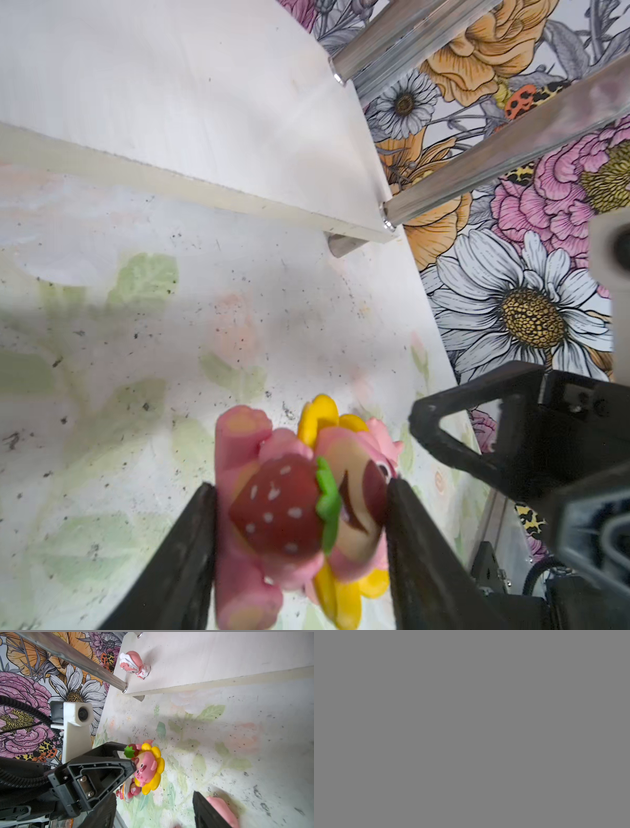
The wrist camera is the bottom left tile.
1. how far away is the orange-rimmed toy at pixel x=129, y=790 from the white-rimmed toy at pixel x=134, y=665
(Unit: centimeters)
Roughly 26.3 centimeters in a straight line.
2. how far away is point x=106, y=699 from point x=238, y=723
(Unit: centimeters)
Roughly 63.3 centimeters in a straight line.
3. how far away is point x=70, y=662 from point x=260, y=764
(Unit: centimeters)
Roughly 37.7 centimeters in a straight line.
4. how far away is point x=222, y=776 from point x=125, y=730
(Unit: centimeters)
Roughly 32.3 centimeters in a straight line.
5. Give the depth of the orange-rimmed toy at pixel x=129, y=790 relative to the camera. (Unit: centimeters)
It's about 26.8 centimeters away.
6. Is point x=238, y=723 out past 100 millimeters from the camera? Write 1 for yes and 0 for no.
1
